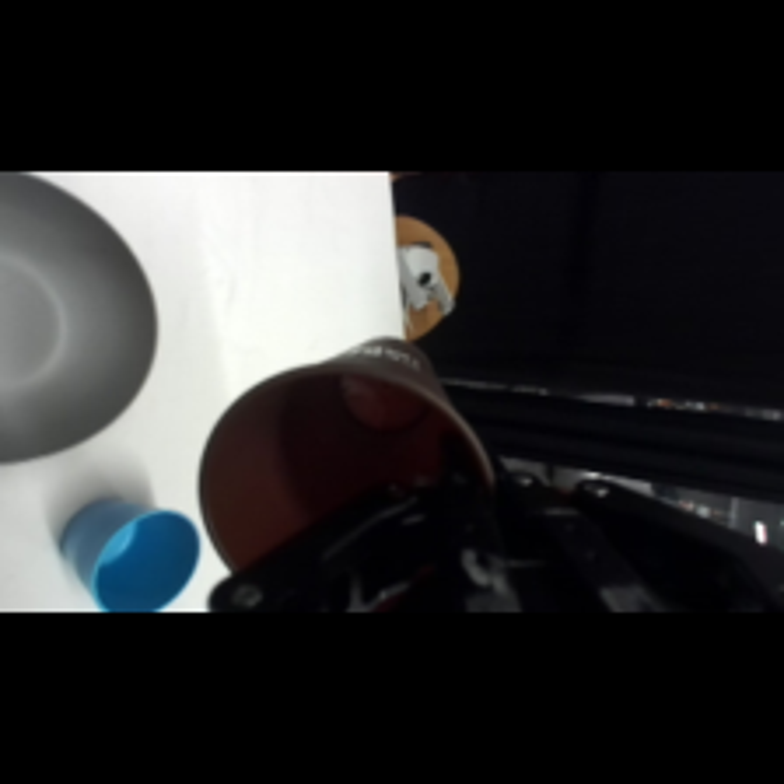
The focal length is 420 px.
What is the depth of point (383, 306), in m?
0.627
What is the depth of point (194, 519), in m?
0.412
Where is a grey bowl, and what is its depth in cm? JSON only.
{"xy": [78, 309], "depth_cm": 31.0}
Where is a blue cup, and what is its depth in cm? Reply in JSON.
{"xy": [127, 558], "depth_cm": 35.4}
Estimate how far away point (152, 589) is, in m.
0.330
